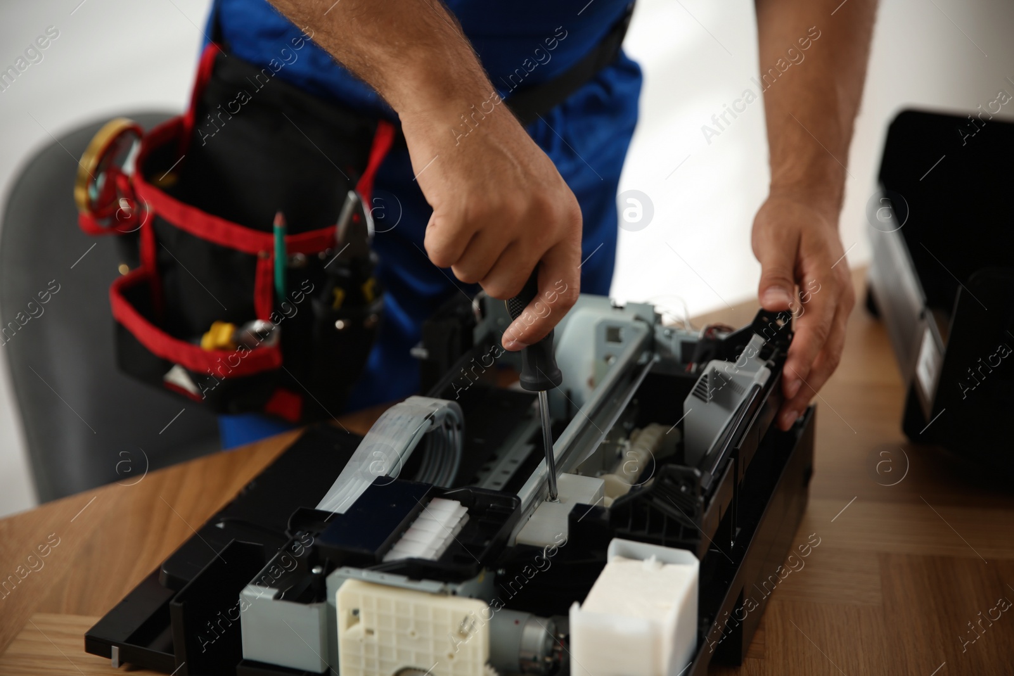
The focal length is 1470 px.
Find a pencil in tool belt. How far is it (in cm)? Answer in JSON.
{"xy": [280, 256], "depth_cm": 109.5}
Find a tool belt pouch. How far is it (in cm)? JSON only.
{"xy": [231, 242], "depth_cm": 110.8}
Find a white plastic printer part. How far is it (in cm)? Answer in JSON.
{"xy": [430, 531], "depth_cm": 77.7}
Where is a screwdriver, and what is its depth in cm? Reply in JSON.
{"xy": [540, 373], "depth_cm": 84.1}
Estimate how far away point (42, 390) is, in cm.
124.2
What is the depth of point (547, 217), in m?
0.789
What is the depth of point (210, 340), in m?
1.139
